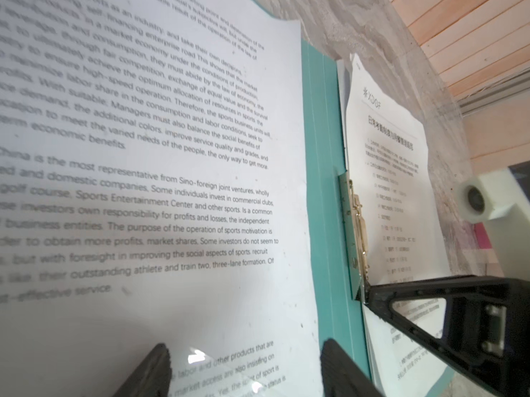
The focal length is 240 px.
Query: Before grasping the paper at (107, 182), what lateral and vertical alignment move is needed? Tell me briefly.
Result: Jog 5.5 cm to the left and 5.5 cm up.
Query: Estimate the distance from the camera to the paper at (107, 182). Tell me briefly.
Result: Somewhere near 9.7 cm.
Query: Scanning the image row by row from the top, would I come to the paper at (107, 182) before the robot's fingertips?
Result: Yes.
